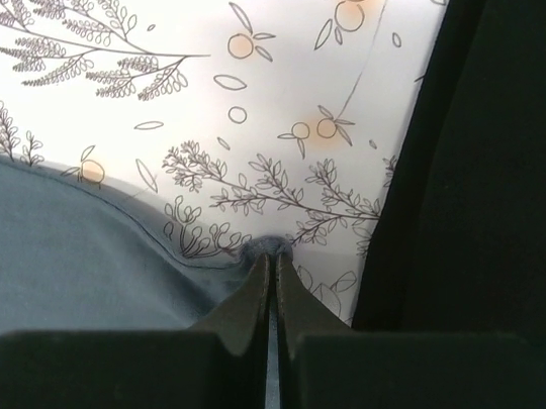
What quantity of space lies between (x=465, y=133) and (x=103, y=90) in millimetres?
125

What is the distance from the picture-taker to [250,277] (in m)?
0.12

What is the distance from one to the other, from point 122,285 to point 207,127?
0.244 ft

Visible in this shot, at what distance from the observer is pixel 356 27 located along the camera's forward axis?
13.0 centimetres

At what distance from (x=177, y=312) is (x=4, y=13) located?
0.13 meters

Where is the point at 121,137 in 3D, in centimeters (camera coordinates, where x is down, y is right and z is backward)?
(-2.5, -5.6, -14.8)

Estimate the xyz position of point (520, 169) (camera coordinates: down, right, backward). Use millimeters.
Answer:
(-11, 78, -124)

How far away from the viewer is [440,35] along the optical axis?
0.13 metres

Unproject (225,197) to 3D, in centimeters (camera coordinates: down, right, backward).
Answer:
(-0.3, -1.8, -14.9)

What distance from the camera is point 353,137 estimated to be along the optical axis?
0.14m

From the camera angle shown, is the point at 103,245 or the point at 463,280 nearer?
the point at 463,280

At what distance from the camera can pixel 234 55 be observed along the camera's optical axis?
0.14m

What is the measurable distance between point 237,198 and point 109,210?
0.05 metres

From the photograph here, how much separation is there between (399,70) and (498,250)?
0.226 feet

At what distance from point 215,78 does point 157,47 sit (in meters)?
0.02

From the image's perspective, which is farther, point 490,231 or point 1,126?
point 1,126

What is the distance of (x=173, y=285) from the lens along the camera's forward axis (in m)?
0.16

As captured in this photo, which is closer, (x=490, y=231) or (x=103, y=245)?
(x=490, y=231)

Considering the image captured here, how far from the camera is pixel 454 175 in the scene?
0.13m

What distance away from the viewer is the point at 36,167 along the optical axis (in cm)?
15.5

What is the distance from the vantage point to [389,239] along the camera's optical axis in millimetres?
141
